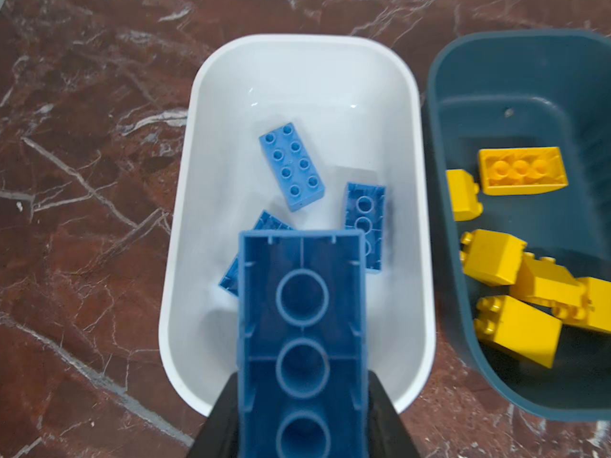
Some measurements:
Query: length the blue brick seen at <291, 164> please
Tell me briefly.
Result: It comes to about 0.07m.
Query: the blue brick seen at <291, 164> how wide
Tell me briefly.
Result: About 0.03m.
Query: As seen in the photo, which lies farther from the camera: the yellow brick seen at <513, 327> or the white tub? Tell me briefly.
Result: the white tub
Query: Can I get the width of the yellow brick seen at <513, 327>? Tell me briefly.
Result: 0.03m wide.
